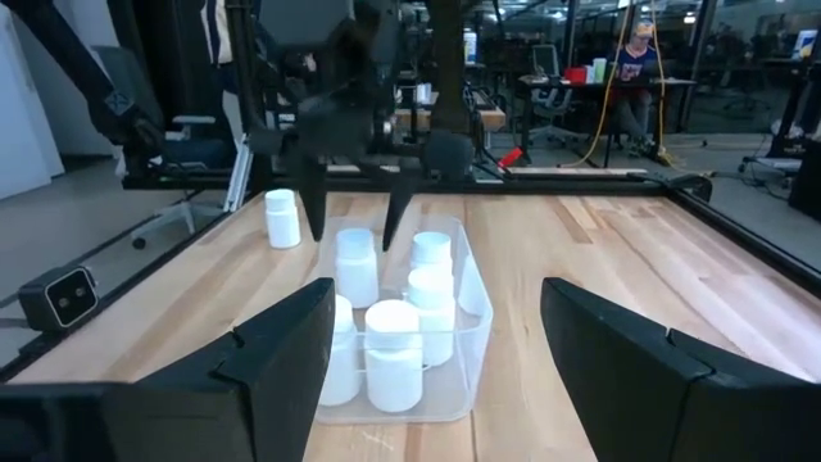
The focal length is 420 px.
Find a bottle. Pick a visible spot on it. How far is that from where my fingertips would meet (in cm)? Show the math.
Where the fingertips would meet: pixel (449, 303), depth: about 10.9 cm
Bottle: pixel (280, 199), depth: about 52.3 cm
Forward = object depth - fingertip depth = 52.3 - 10.9 = 41.4 cm
Right of the fingertips: about -17.2 cm
Down from the fingertips: about -5.9 cm
Straight-line distance = sqrt(forward^2 + right^2 + down^2) = sqrt(41.4^2 + (-17.2)^2 + (-5.9)^2) = 45.2 cm
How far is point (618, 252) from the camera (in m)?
0.518
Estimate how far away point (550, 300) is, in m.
0.101
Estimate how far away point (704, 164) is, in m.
3.356
